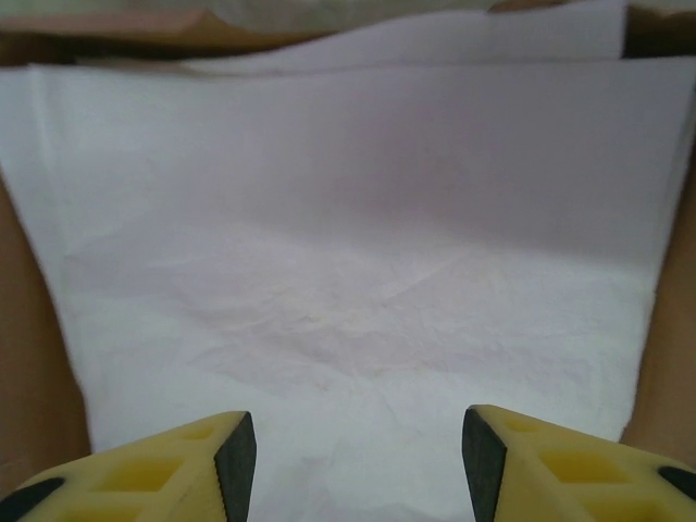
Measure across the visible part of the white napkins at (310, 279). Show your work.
Physical size ~ 20.3 cm
Opposite edges: (54, 301), (664, 249)
Size in the image = sqrt((664 - 54)**2 + (301 - 249)**2) = 612 px
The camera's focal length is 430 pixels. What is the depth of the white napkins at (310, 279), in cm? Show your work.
Distance = focal length * physical size / size in the image = 430 * 20.3 / 612 = 14.3 cm
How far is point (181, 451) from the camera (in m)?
0.07
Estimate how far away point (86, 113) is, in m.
0.13
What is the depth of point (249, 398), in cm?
15.0
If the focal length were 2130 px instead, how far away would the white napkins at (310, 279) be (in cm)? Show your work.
Distance = focal length * physical size / size in the image = 2130 * 20.3 / 612 = 70.7 cm
